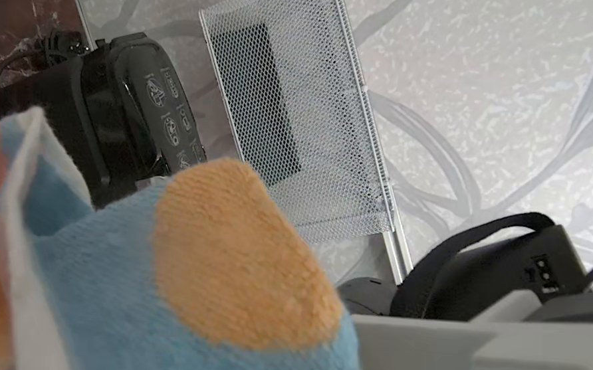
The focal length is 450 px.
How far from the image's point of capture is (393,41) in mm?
698

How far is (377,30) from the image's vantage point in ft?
2.29

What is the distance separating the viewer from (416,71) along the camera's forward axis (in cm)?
70.4

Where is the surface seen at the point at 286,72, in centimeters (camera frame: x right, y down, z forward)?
(-2.1, -16.0, 69.4)

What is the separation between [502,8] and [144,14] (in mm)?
525

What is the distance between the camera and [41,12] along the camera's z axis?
22.17 inches

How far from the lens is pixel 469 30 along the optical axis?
2.245ft

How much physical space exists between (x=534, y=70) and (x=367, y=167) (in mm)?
234

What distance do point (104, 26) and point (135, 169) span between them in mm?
531

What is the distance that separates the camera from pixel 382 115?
0.72m

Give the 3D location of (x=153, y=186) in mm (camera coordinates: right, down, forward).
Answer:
(-27, 0, 80)

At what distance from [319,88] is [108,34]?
389 millimetres

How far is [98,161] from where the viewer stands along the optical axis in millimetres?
337

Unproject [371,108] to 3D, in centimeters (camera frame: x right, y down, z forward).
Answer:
(10.2, -10.8, 72.6)

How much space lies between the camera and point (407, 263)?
75.3 centimetres

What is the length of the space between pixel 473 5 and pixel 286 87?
25.9cm

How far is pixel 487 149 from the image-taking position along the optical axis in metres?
0.72

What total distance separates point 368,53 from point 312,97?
9.9 centimetres
